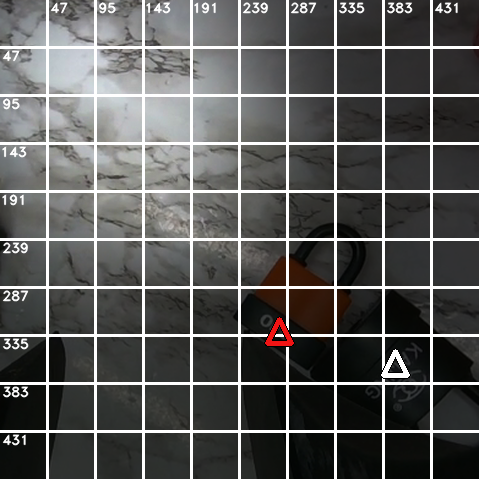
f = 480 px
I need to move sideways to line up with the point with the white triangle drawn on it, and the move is 0.107 m right.
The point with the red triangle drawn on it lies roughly 0.105 m from the fingertips.
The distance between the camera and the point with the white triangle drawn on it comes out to 0.215 m.
